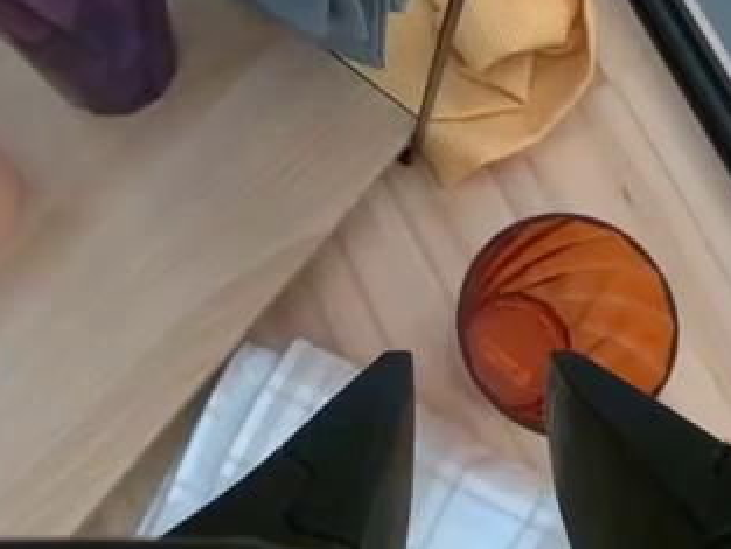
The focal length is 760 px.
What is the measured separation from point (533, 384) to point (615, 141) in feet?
0.50

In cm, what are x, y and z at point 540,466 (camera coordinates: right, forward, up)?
(9.2, 39.1, -9.9)

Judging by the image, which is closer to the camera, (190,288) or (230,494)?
(230,494)

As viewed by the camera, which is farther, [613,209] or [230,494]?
[613,209]

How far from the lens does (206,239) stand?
0.37 metres

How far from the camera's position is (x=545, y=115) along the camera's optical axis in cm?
41.6

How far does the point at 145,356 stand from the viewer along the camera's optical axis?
1.172ft

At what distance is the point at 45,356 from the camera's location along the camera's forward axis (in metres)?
0.36

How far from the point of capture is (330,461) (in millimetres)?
72

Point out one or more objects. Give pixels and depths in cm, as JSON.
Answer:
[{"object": "ribbed orange cup", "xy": [566, 318], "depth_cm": 39.7}]

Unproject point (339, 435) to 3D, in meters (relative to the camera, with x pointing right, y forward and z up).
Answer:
(-0.002, 0.078, -0.016)

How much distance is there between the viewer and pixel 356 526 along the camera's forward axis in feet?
0.20

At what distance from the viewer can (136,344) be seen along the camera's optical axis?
14.11 inches

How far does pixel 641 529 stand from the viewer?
7.0cm

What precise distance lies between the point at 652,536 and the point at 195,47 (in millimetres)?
369

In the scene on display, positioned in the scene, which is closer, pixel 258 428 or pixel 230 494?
pixel 230 494

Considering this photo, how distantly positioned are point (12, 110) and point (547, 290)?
281 mm

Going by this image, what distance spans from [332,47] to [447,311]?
0.492 feet
